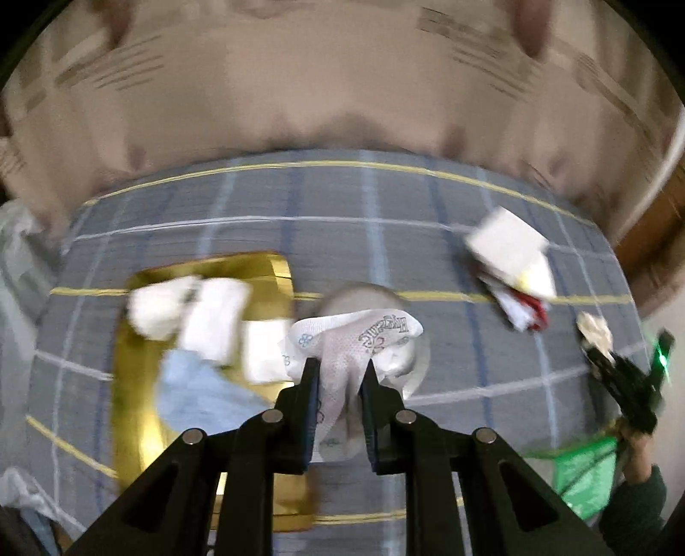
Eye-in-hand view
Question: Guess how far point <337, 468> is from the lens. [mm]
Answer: 189 mm

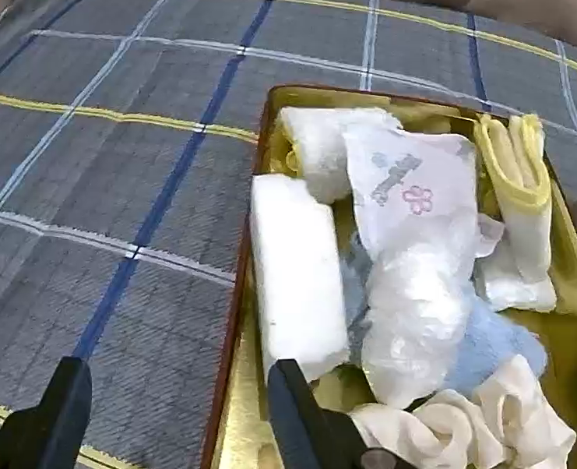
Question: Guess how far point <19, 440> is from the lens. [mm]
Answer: 72 mm

